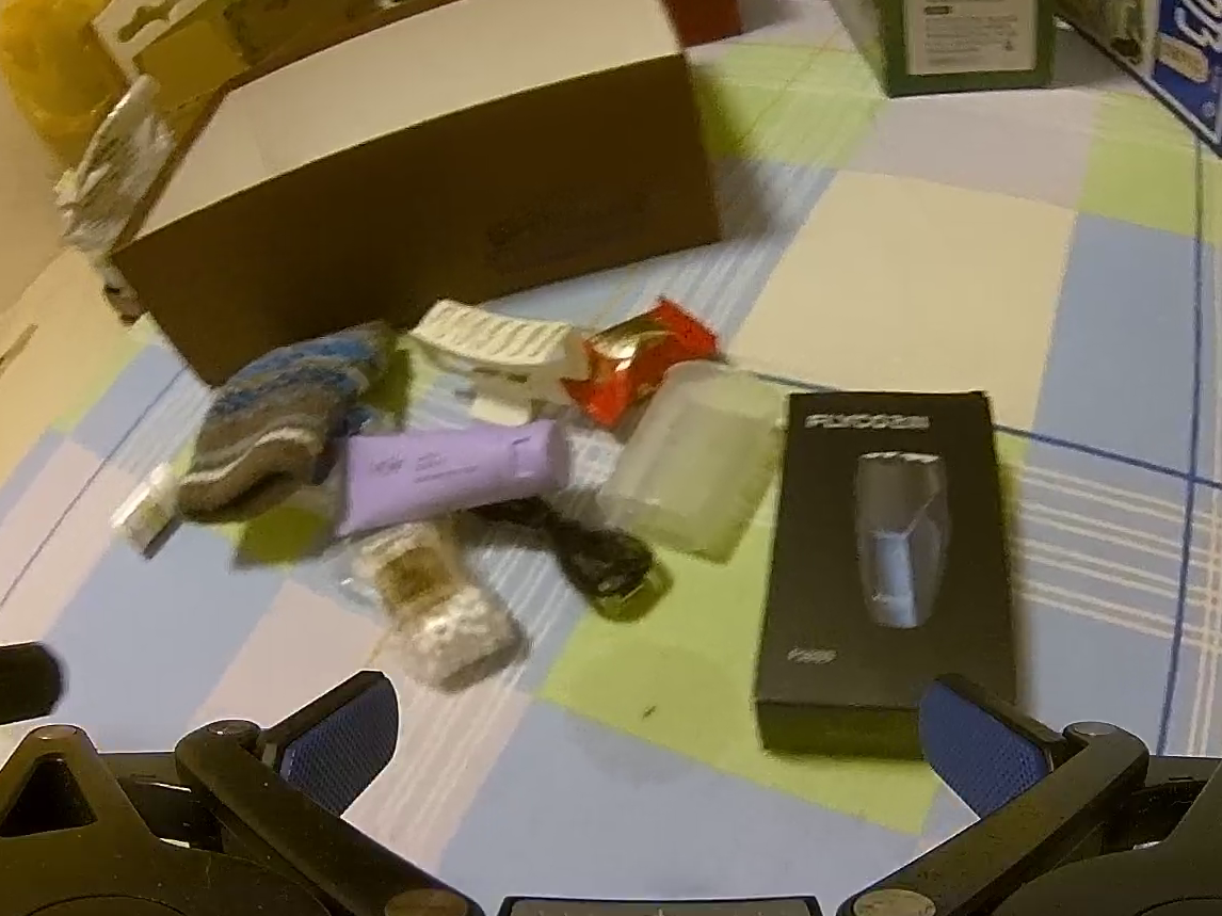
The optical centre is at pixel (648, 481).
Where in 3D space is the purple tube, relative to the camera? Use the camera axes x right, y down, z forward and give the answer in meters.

[-0.098, -0.005, 0.320]

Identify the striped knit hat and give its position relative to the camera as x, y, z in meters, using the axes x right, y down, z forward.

[-0.177, -0.025, 0.329]

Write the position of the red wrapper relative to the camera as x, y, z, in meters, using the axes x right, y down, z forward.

[-0.014, -0.060, 0.359]

